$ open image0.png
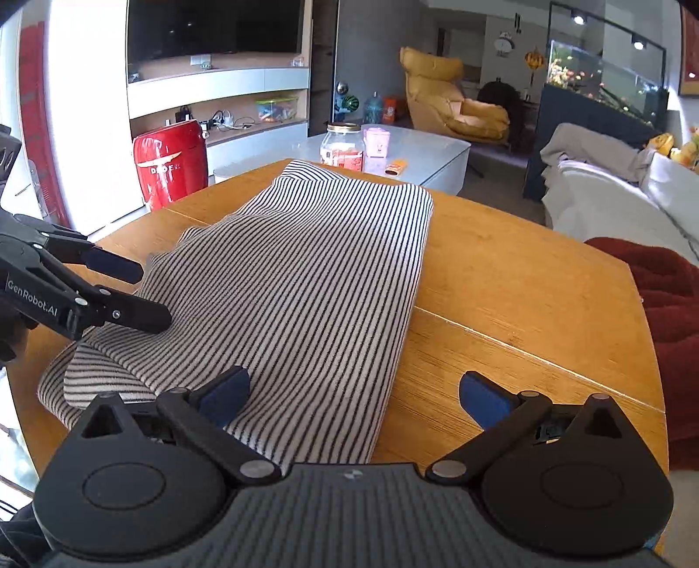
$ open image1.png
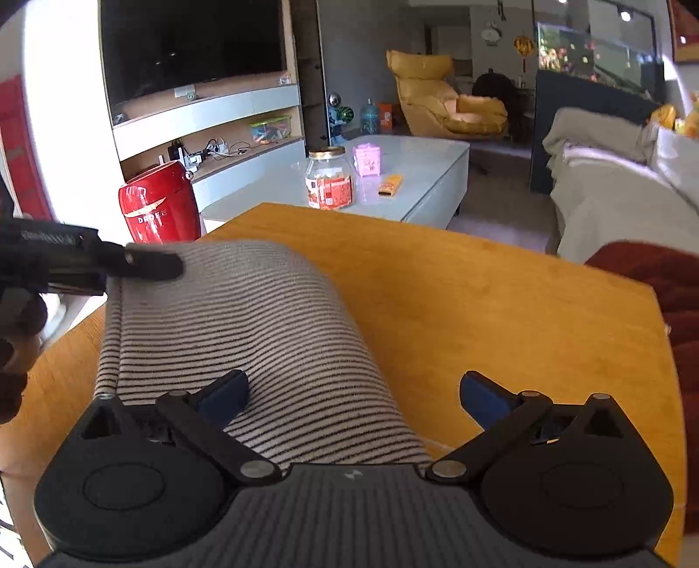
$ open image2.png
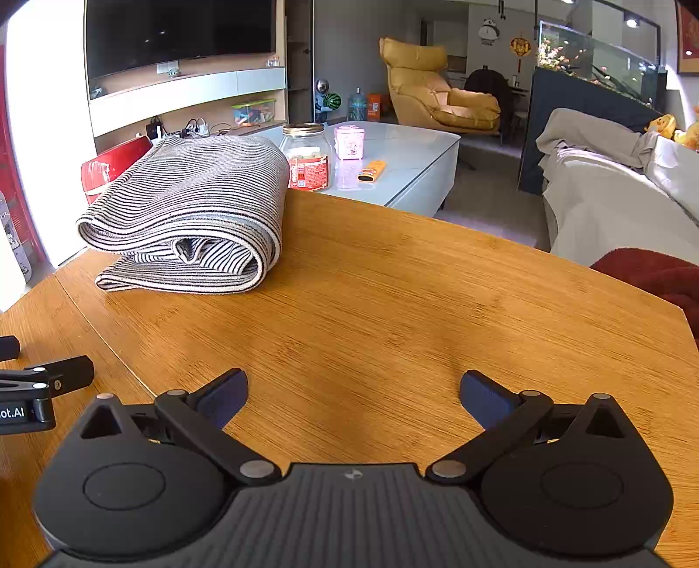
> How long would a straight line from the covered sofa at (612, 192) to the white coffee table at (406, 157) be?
~67 cm
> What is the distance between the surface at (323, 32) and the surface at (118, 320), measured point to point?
Straight line: 358 cm.
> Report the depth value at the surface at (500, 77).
About 263 cm from the camera.
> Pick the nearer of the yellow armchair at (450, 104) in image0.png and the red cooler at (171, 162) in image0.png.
The red cooler, I think.
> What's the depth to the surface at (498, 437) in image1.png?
6 cm, roughly.
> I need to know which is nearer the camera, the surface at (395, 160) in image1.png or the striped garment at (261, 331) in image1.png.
The striped garment at (261, 331) in image1.png, it seems.
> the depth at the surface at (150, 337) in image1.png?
15 cm, roughly.
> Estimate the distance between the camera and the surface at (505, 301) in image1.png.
Around 27 cm.
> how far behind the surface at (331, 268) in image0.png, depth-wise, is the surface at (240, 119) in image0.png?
Just about 207 cm.
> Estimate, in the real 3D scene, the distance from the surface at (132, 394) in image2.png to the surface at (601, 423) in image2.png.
Approximately 20 cm.
